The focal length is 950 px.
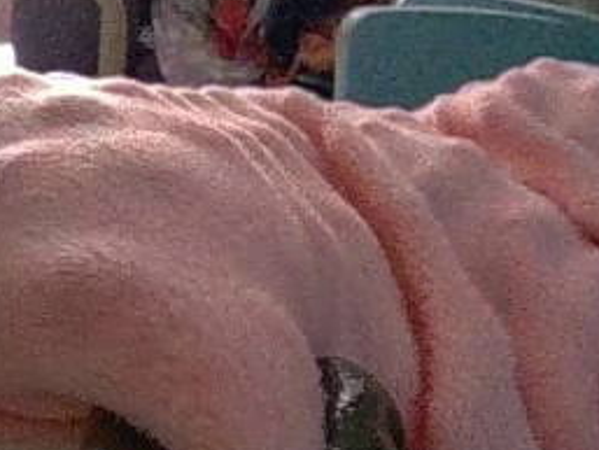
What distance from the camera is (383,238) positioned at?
0.126 m

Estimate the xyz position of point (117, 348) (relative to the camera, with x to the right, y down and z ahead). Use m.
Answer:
(-0.014, 0.010, 0.073)

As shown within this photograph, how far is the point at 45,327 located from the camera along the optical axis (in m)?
0.078

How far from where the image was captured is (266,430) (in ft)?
0.222

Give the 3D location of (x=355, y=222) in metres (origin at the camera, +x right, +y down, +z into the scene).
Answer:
(0.007, 0.000, 0.118)

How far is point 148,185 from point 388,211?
4.7cm

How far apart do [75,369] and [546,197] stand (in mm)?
99

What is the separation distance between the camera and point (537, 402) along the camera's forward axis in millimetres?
114

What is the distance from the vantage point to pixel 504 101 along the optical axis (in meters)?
0.175

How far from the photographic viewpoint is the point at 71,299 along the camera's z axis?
0.077 metres

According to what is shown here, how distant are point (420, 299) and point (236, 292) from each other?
44mm

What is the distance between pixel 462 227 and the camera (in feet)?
0.456

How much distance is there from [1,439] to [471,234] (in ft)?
0.237

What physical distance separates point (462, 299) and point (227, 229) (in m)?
0.041

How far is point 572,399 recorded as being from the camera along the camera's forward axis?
0.375ft

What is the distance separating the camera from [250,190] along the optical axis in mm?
97

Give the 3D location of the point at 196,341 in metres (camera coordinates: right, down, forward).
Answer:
(-0.008, 0.009, 0.071)
